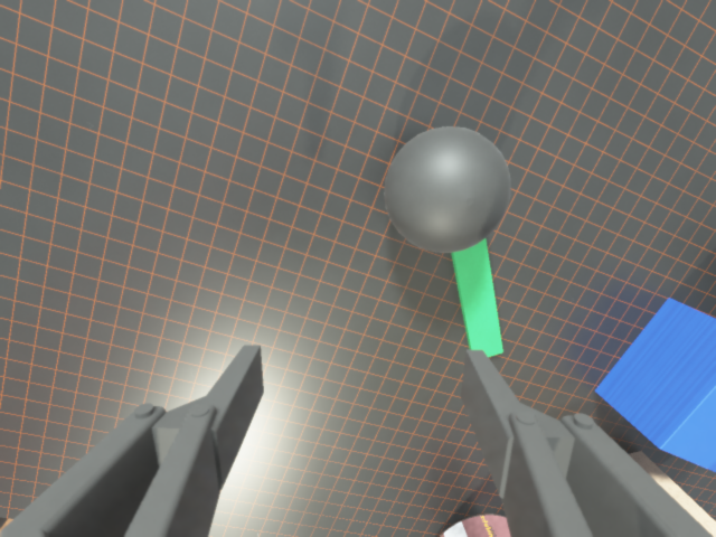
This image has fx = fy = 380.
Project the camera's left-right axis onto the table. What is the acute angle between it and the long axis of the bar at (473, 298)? 75°
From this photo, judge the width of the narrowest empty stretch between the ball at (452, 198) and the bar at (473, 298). 0.5 inches
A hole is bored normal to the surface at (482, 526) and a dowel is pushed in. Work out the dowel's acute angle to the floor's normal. 90°
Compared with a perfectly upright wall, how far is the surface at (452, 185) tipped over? 69°
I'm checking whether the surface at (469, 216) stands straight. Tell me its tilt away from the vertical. 79°
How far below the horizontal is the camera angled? 69°
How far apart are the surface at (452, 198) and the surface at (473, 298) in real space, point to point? 3.7 inches
